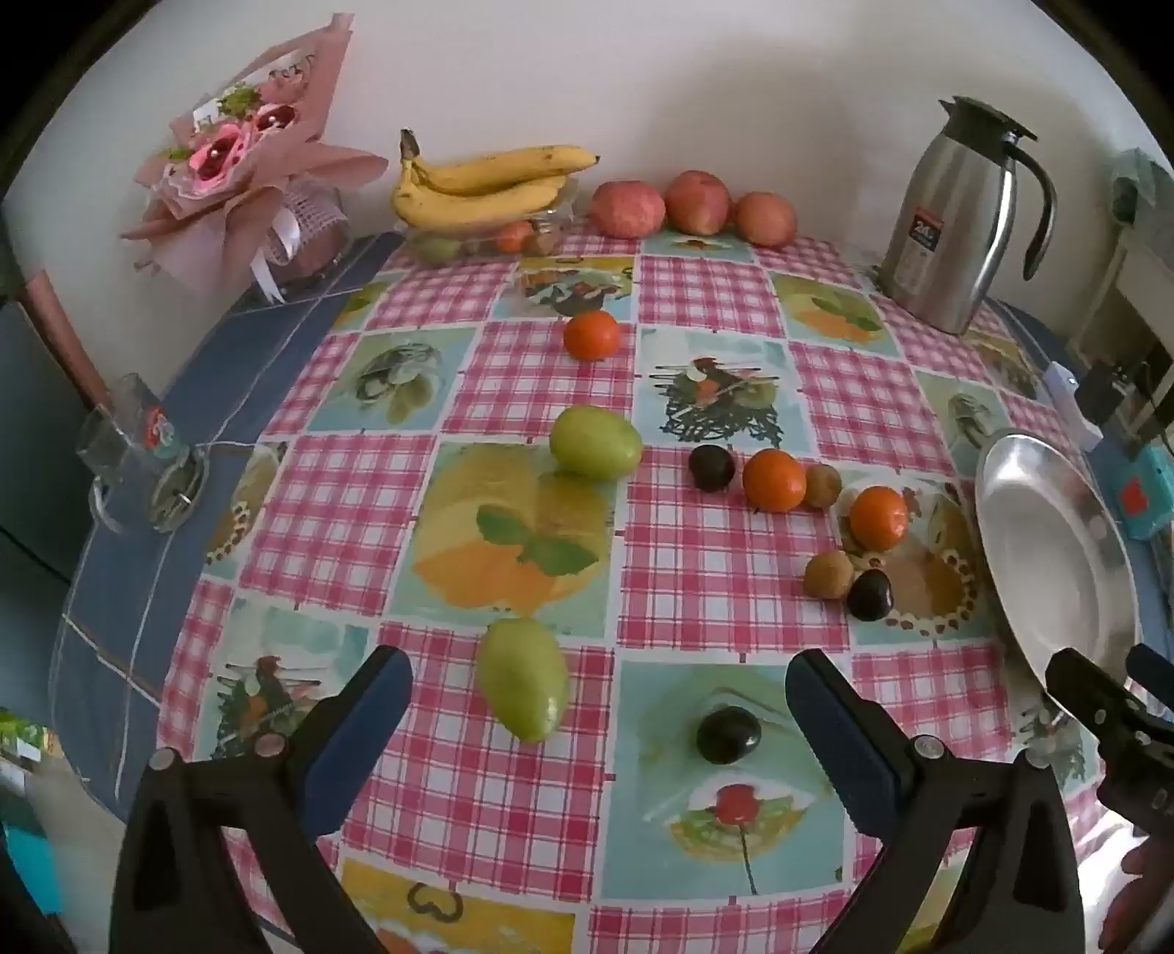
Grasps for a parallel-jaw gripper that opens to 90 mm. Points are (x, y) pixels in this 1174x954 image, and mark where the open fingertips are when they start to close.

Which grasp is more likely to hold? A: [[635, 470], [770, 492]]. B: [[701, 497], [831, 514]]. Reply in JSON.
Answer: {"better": "B", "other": "finger_hits_object"}

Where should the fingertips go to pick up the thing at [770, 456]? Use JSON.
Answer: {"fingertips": [[723, 469], [812, 518]]}

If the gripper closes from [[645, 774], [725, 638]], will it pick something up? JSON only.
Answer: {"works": false, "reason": "slips"}

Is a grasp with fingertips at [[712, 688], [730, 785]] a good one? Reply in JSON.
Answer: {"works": true}

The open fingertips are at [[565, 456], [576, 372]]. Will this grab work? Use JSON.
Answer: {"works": false, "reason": "finger_hits_object"}

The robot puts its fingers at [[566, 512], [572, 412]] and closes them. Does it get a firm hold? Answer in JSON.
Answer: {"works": true}

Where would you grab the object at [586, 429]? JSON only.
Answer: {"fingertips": [[540, 486], [657, 446]]}

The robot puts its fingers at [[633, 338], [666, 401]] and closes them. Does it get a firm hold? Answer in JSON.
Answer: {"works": false, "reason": "misses"}

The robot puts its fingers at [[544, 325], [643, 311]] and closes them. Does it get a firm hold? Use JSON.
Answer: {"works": false, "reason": "misses"}

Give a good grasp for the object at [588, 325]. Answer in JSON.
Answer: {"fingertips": [[536, 357], [646, 342]]}

